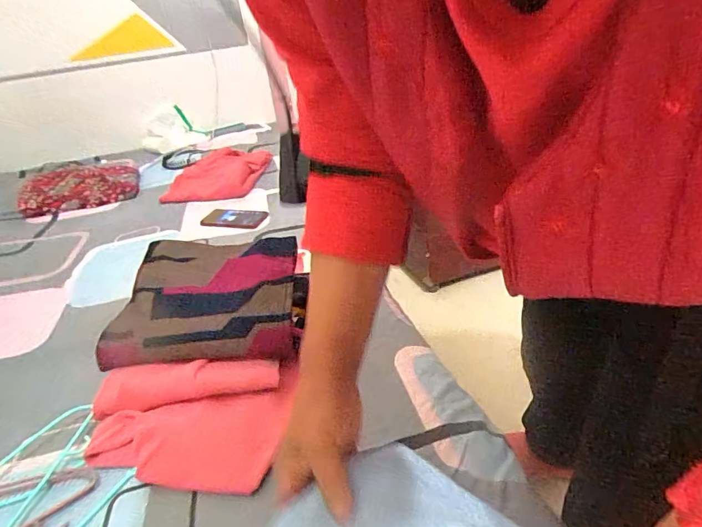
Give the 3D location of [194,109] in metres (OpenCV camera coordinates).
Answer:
(-0.593, -0.584, 1.658)

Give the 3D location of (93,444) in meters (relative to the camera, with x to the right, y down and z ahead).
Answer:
(-0.309, 0.217, 0.526)

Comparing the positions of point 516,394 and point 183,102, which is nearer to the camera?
point 516,394

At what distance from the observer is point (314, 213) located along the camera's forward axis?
1.286 feet

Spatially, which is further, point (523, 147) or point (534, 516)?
point (534, 516)

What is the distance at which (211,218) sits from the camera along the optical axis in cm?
109.8

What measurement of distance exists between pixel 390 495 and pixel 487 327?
3.856 ft

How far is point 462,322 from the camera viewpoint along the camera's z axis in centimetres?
147.2

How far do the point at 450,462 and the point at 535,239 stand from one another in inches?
13.63

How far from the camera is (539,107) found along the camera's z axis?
0.612 feet

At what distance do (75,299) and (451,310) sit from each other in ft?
3.571

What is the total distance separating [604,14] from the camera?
0.516ft

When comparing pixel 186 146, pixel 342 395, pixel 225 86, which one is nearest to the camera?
pixel 342 395

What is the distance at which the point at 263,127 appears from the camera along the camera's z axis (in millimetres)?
1696

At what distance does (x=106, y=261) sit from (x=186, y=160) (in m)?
0.530

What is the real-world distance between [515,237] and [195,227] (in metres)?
0.979

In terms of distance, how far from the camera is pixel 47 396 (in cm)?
82.0

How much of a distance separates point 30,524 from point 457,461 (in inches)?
18.39

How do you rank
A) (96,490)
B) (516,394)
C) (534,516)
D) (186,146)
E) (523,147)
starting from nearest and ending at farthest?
1. (523,147)
2. (534,516)
3. (96,490)
4. (516,394)
5. (186,146)

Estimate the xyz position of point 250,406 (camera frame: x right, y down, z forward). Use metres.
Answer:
(-0.127, 0.182, 0.557)

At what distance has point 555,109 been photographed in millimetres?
183

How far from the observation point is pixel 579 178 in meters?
0.192

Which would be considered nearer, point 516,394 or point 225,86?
point 516,394
